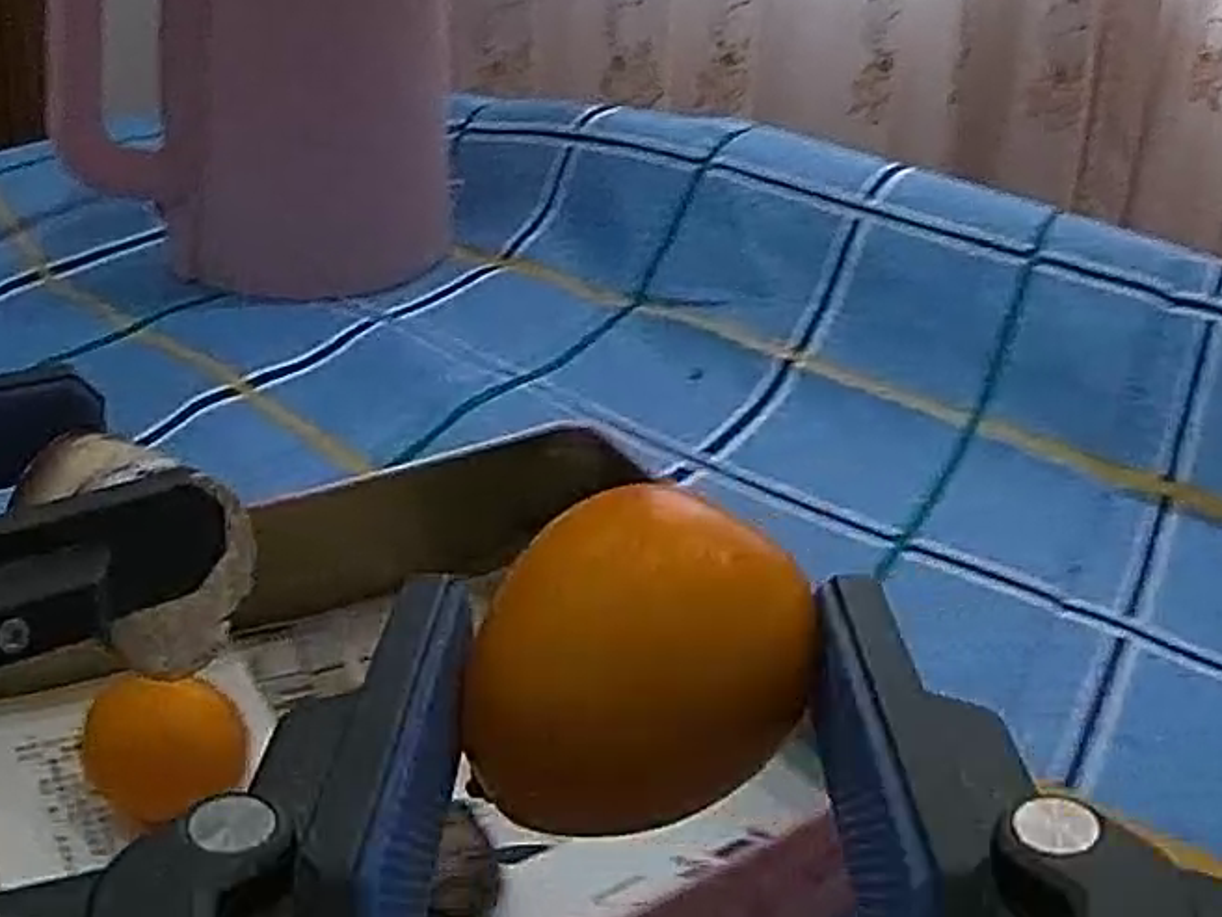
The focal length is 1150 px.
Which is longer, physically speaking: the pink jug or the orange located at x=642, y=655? the pink jug
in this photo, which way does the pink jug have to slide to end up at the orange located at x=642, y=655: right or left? right
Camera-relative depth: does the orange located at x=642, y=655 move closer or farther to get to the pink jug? farther
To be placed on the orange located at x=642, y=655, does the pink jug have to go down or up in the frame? down
